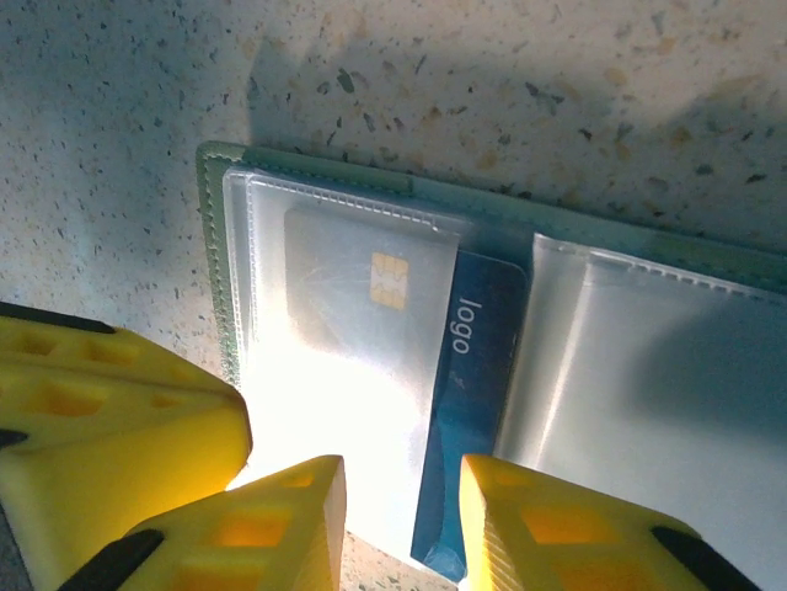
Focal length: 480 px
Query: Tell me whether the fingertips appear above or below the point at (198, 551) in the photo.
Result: above
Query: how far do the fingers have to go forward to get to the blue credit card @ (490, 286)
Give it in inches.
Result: 0.4 in
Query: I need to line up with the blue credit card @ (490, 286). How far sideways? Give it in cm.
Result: 1.5 cm right
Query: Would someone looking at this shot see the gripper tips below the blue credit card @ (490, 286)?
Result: yes
